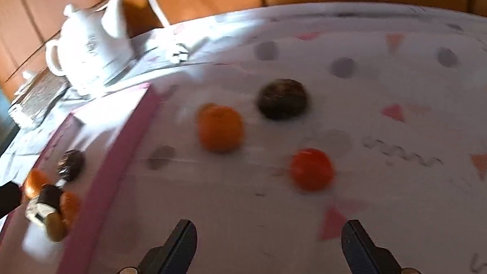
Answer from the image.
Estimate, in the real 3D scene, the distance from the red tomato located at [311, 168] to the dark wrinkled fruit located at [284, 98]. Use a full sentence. The distance separating the red tomato located at [311, 168] and the dark wrinkled fruit located at [284, 98] is roughly 83 millimeters.
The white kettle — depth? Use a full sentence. The scene depth at the white kettle is 349 millimeters.
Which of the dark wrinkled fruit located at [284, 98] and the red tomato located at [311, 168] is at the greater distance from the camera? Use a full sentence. Given the dark wrinkled fruit located at [284, 98] and the red tomato located at [311, 168], the farther one from the lens is the dark wrinkled fruit.
